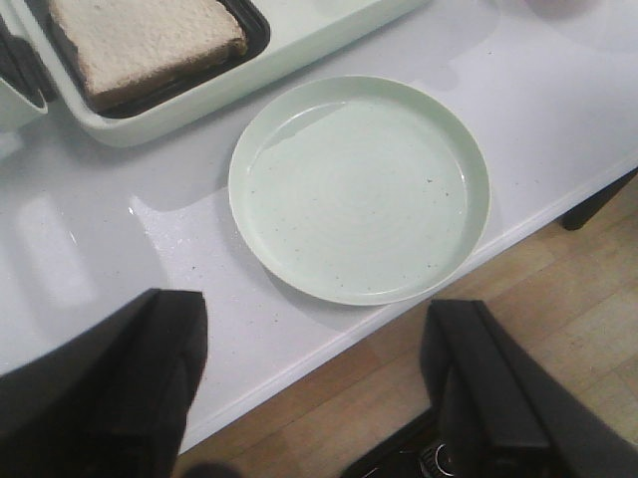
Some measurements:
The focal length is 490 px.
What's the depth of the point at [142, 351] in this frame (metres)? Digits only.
0.090
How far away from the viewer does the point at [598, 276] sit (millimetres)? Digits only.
1196
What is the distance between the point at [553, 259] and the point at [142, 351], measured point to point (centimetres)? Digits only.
128.3
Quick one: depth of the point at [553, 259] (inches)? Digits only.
47.8
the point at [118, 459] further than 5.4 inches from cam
no
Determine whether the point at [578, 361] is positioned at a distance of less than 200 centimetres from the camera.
yes
